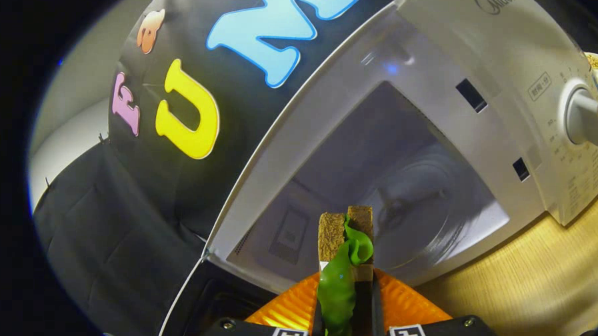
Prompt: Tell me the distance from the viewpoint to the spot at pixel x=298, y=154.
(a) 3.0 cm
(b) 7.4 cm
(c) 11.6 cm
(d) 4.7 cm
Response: c

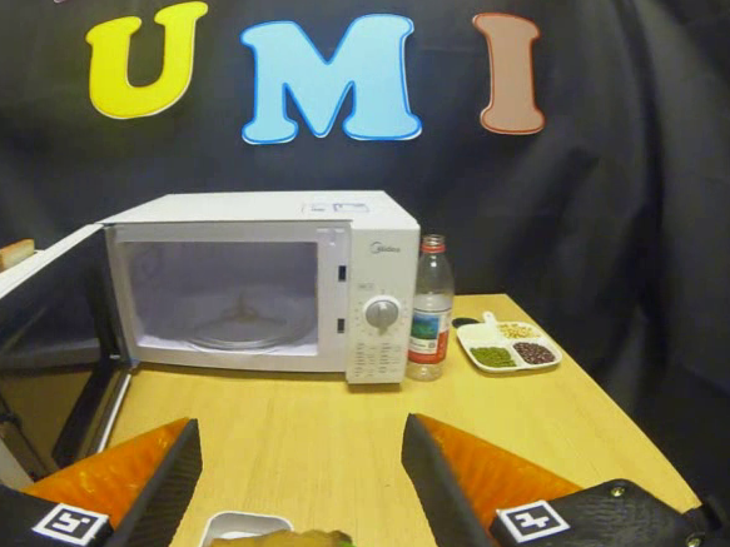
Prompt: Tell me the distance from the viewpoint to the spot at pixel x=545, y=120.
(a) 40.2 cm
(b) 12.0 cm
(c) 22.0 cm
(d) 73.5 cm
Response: d

